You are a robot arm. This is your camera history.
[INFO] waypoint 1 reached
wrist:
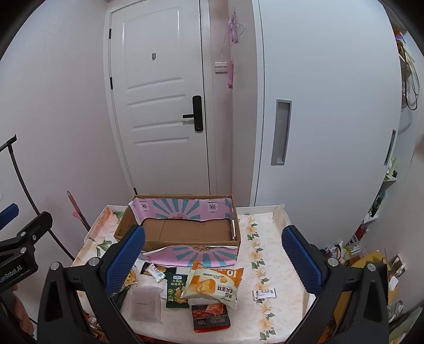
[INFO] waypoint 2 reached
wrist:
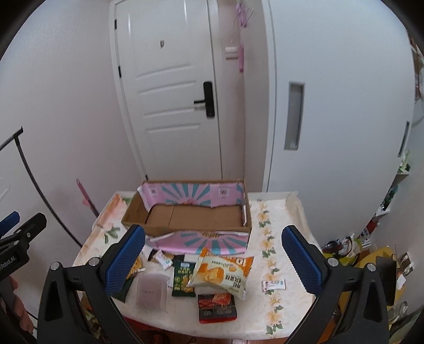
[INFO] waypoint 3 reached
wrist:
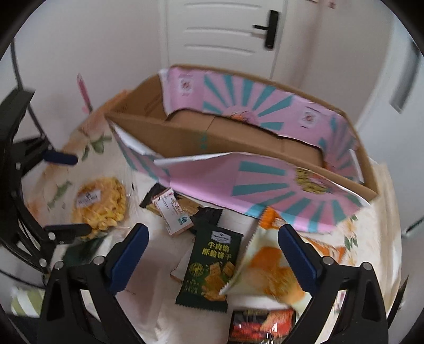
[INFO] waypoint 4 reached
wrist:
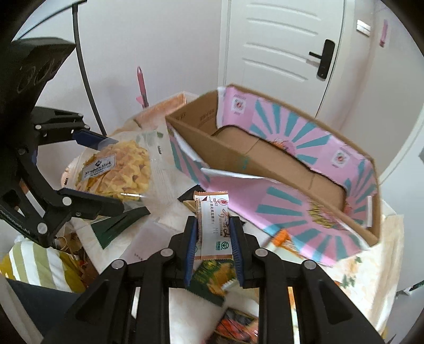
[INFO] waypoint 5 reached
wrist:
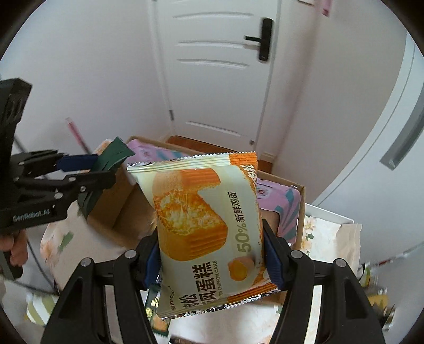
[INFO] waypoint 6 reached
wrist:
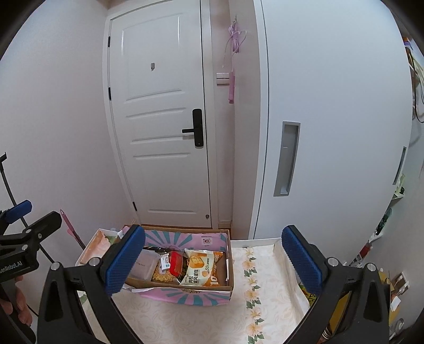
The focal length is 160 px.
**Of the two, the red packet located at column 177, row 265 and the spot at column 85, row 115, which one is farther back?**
The spot at column 85, row 115

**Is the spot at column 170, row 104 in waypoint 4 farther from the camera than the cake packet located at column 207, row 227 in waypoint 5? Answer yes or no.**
Yes

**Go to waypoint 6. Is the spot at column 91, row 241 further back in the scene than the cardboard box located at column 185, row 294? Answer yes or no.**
Yes

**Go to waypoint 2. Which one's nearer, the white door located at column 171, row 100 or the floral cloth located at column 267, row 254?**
The floral cloth

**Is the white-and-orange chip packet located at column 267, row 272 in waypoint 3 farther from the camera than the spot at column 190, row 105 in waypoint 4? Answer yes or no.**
No

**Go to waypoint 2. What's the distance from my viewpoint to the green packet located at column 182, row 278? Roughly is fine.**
Approx. 32 centimetres

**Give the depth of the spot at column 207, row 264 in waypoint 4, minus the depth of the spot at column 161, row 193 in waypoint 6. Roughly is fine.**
-122 centimetres

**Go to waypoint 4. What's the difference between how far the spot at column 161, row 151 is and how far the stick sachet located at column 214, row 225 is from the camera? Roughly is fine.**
Approx. 19 centimetres

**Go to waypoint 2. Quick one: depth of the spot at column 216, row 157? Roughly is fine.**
Approx. 136 centimetres

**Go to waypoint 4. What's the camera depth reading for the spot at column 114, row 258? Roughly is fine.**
Approx. 18 centimetres

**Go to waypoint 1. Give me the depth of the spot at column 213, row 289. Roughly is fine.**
Approx. 29 centimetres

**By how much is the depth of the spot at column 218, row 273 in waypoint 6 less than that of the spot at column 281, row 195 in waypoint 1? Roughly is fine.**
14 centimetres

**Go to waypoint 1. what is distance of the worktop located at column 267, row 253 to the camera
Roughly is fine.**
Approx. 40 centimetres

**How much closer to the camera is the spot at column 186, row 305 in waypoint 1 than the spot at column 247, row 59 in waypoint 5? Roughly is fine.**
44 centimetres

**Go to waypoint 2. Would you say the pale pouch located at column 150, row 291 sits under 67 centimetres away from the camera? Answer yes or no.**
Yes

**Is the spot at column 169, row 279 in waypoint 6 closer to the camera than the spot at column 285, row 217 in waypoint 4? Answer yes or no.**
No

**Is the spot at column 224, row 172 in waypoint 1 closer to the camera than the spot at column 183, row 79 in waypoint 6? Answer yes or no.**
No

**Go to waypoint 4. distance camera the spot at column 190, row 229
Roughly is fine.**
Approx. 9 centimetres

